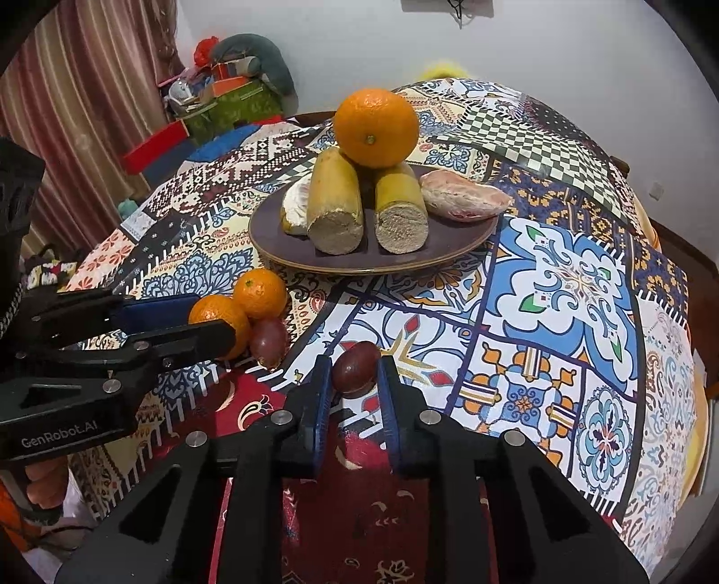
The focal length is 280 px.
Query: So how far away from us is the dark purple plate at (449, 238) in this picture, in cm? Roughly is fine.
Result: I'd say 17 centimetres.
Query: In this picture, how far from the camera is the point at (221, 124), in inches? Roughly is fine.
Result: The camera is 45 inches from the point at (221, 124).
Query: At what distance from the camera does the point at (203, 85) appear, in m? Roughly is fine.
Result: Estimated at 1.10 metres.
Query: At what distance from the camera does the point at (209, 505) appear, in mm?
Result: 51 millimetres from the camera.
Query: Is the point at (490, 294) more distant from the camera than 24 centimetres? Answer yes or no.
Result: No.
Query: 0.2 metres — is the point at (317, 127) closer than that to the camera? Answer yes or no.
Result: No.
